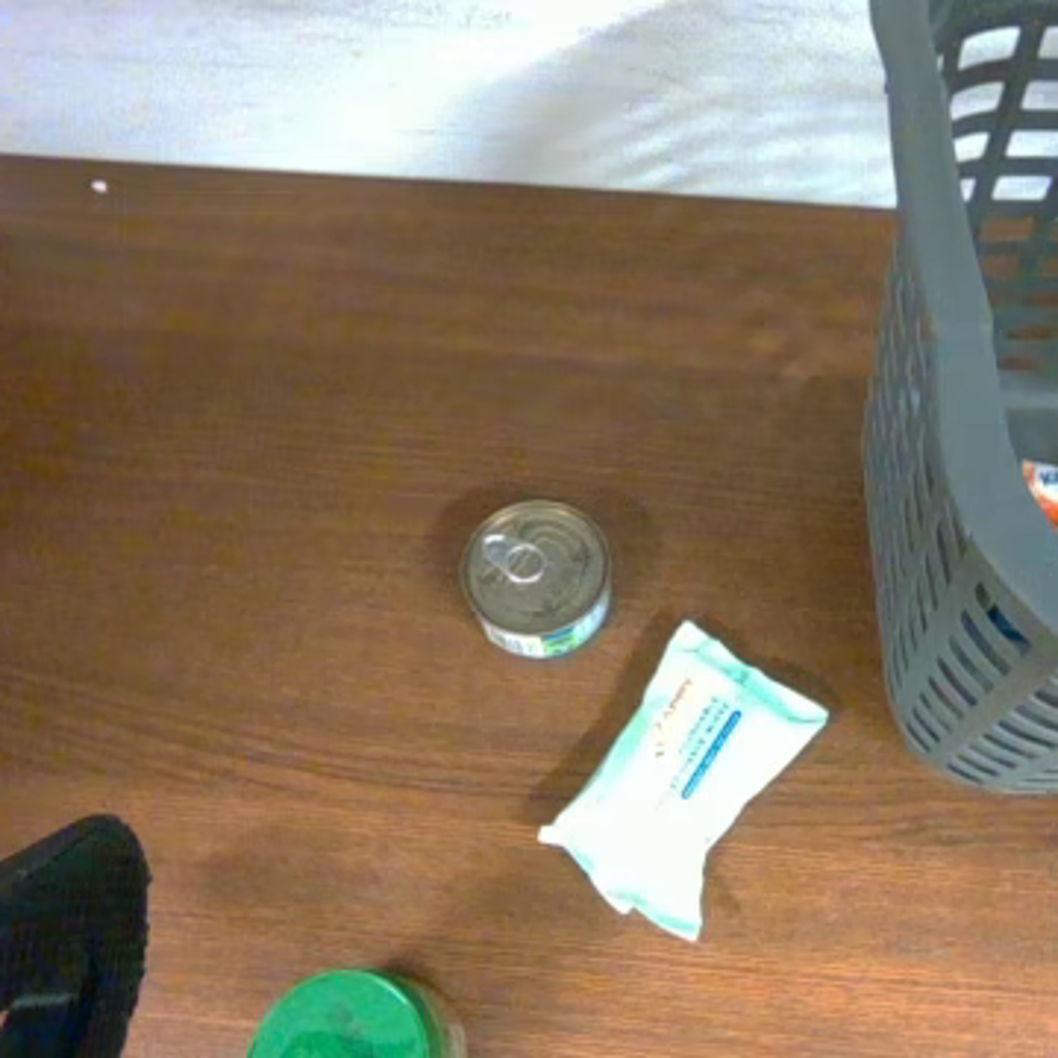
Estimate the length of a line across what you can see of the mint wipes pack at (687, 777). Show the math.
True span ≈ 12.7 cm
Edges: (608, 900), (756, 670)
Span in the image = √((756 − 608)² + (900 − 670)²) = 274 px
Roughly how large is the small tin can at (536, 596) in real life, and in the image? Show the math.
True span ≈ 8.1 cm
Edges: (536, 501), (536, 656)
Span in the image = 656 − 501 = 155 px
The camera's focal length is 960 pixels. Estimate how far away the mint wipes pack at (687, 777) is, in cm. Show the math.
Depth = focal length × true span / span in the image = 960 × 12.7 / 274 = 44.5 cm
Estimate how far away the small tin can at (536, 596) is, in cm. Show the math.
Depth = focal length × true span / span in the image = 960 × 8.1 / 155 = 50.2 cm
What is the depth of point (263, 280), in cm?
61.3
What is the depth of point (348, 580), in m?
0.514
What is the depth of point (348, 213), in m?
0.642
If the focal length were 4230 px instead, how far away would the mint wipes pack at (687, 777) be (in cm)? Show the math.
Depth = focal length × true span / span in the image = 4230 × 12.7 / 274 = 196.1 cm
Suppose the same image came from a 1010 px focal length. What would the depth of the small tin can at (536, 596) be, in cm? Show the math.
Depth = focal length × true span / span in the image = 1010 × 8.1 / 155 = 52.8 cm
